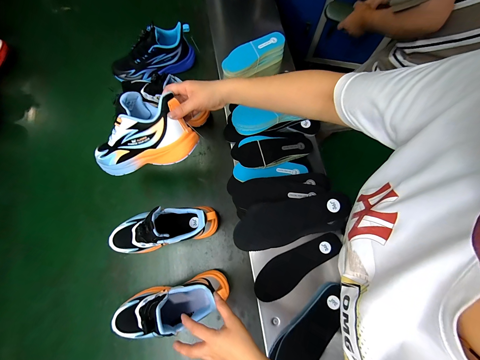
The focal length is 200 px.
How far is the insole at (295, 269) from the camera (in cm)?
49.5
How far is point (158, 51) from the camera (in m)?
0.56
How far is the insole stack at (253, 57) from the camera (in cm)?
61.4
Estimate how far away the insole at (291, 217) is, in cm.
42.1
